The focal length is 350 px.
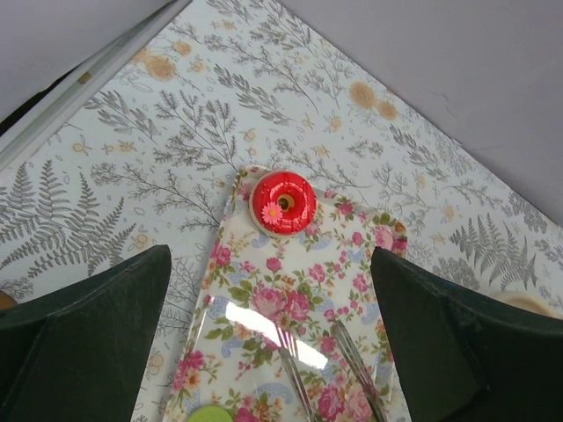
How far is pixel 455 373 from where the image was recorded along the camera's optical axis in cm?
8.2

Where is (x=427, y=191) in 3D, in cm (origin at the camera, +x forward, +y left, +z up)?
(45.3, -20.1, 3.0)

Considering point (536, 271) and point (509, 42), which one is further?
point (536, 271)

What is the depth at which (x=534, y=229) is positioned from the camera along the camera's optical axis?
1.656 feet

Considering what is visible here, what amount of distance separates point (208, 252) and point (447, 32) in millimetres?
356

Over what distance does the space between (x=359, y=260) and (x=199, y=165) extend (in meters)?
0.204

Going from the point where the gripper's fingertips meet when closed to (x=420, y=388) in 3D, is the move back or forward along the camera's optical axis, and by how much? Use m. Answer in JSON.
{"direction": "back", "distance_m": 0.048}

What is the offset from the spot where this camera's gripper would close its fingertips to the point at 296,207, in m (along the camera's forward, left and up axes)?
(0.196, -0.023, 0.025)

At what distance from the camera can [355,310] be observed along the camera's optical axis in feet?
1.217

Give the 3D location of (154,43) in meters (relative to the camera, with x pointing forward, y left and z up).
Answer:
(0.378, 0.133, 0.189)

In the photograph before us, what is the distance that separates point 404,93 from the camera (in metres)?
0.473

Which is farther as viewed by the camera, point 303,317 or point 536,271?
point 536,271

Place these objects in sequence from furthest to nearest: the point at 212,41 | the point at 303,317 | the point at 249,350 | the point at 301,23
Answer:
the point at 301,23
the point at 212,41
the point at 303,317
the point at 249,350

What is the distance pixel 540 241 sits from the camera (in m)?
0.502

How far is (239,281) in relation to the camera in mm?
338

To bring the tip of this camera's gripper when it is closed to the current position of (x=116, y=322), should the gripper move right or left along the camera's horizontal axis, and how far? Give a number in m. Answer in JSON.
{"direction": "left", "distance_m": 0.045}

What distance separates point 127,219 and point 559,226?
61.3 cm

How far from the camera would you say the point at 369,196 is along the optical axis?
42.0cm

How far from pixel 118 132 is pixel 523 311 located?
353 millimetres

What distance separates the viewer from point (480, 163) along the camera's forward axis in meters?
0.502

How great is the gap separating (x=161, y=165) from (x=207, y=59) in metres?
0.143

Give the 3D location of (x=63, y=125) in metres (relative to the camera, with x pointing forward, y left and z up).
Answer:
(0.326, 0.201, 0.085)

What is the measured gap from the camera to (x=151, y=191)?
1.103 feet

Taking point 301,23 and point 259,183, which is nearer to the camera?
point 259,183

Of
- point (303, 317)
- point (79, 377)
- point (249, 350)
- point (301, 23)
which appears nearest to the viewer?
point (79, 377)

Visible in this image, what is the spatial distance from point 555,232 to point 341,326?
0.402 meters

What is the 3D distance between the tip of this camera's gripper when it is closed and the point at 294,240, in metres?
0.220
